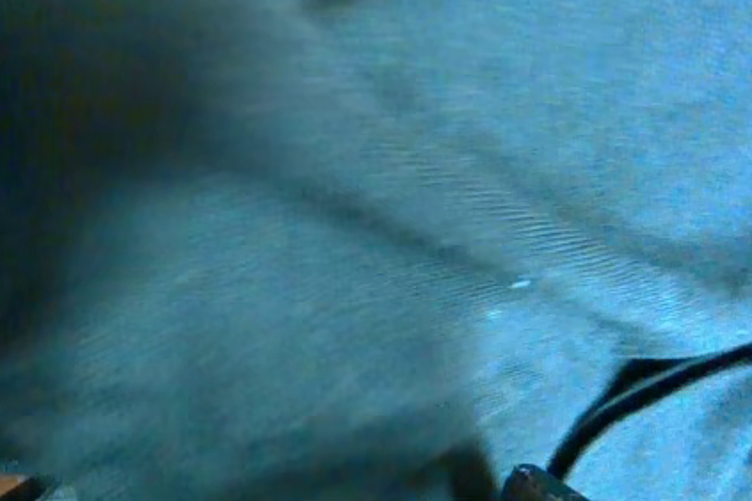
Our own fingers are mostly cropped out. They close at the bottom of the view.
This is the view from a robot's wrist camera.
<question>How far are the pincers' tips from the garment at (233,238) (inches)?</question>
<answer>1.7 in.</answer>
